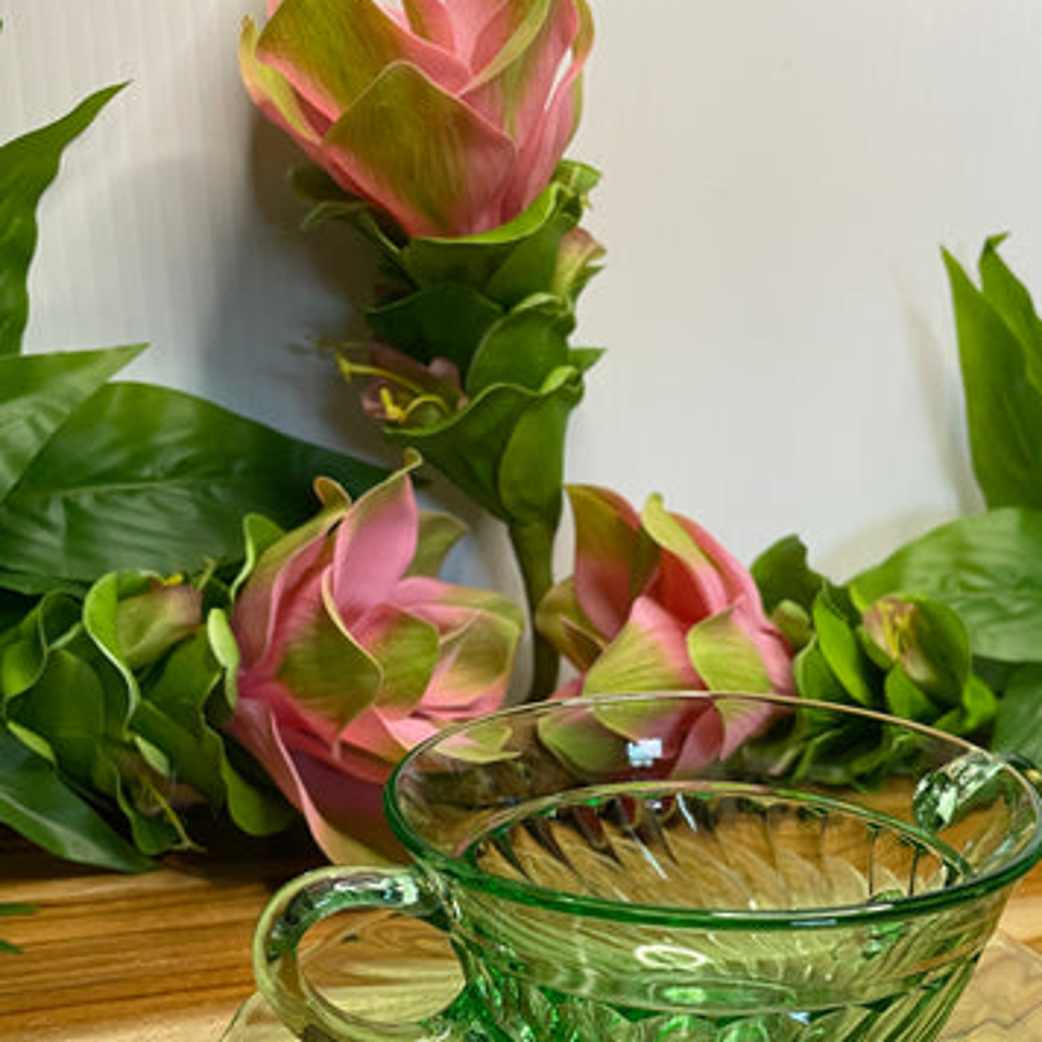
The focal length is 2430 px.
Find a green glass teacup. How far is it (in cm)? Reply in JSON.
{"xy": [677, 952], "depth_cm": 34.9}
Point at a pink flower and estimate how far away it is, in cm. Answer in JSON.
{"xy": [361, 657], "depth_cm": 46.0}
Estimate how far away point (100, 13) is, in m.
0.508
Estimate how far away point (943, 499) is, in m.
0.630
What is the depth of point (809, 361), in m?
0.601
